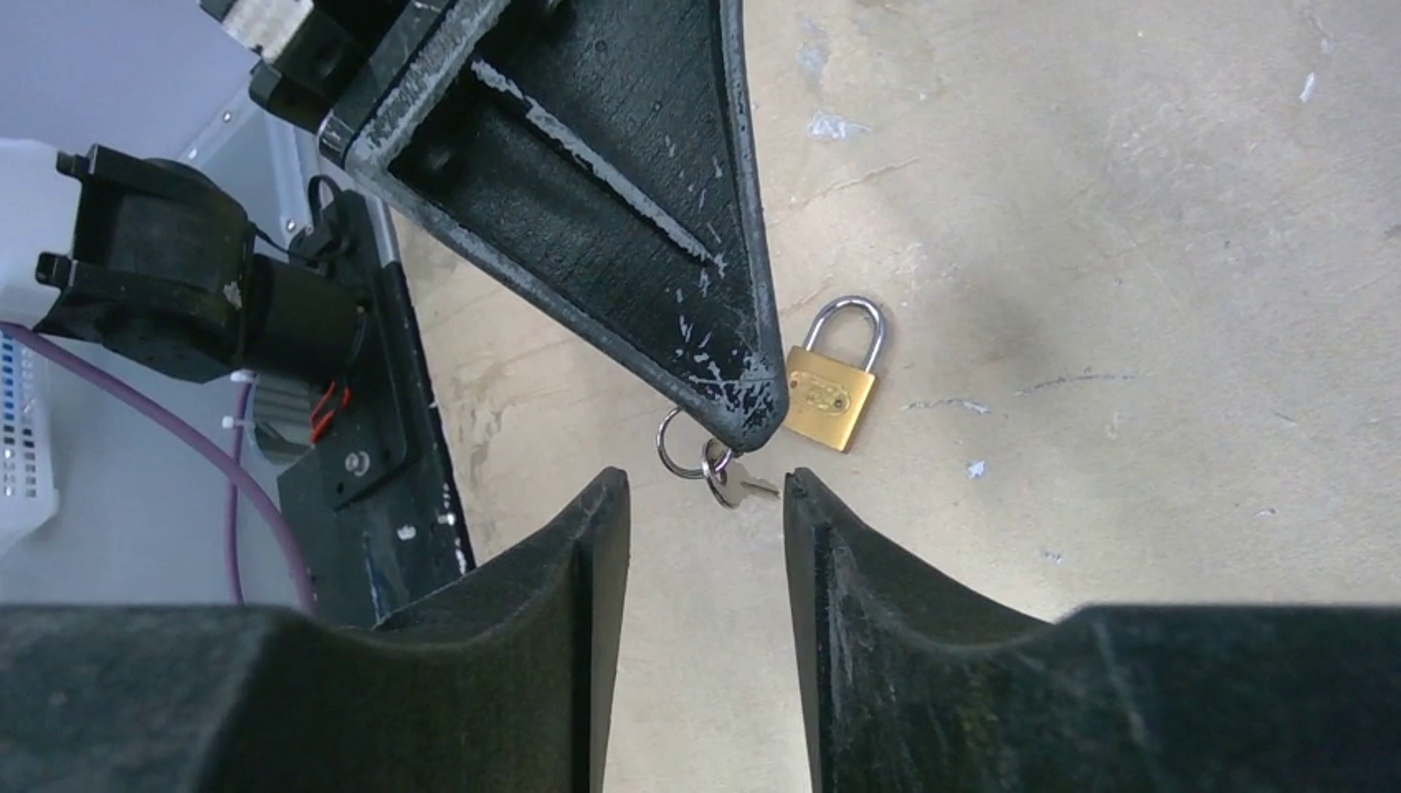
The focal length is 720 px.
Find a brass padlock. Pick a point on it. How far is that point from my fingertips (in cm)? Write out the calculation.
Where the fingertips would meet: at (706, 481), depth ≈ 15.0 cm
Brass padlock: at (830, 387), depth ≈ 26.9 cm
Ahead = object depth - fingertip depth = 26.9 - 15.0 = 11.9 cm
Right of the fingertips ≈ 4.5 cm
Down from the fingertips ≈ -2.3 cm
Straight-line distance = √(ahead² + right² + down²) = √(11.9² + 4.5² + (-2.3)²) = 12.9 cm
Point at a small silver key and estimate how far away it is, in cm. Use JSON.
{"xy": [732, 483], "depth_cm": 29.3}
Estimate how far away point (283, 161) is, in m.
0.52
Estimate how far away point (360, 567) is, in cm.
38.5
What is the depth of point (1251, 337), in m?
0.22
